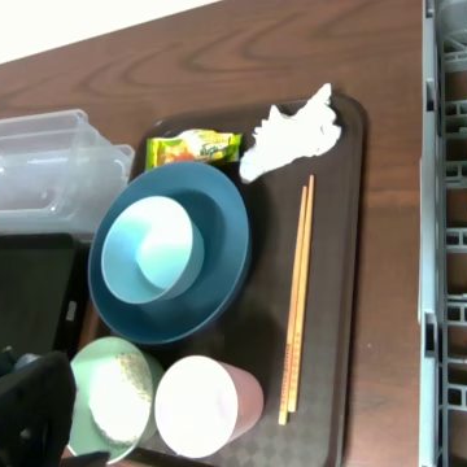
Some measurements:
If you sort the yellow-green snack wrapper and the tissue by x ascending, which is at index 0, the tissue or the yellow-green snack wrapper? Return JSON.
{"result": "the yellow-green snack wrapper"}

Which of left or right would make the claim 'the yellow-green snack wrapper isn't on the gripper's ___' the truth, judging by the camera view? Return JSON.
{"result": "right"}

